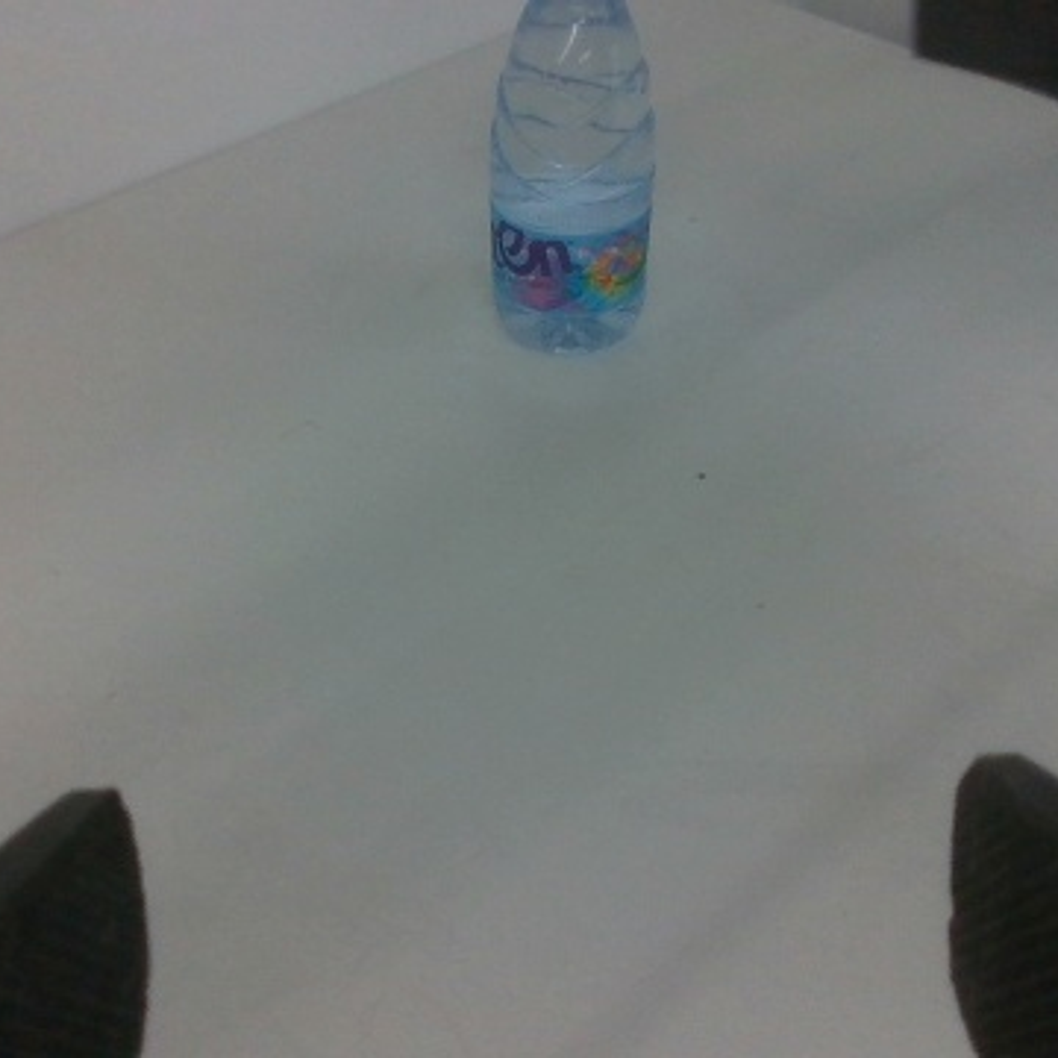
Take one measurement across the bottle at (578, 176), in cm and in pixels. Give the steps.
Physical span ≈ 6.4 cm
Opposite edges: (492, 176), (653, 176)
Span in the image = 653 - 492 = 161 px
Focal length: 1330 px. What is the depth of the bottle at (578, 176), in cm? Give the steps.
Depth = focal length · physical span / span in the image = 1330 · 6.4 / 161 = 52.9 cm
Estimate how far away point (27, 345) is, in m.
0.595
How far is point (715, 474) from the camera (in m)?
0.510
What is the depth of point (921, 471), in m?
0.506
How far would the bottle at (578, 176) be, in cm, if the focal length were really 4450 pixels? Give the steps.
Depth = focal length · physical span / span in the image = 4450 · 6.4 / 161 = 176.9 cm
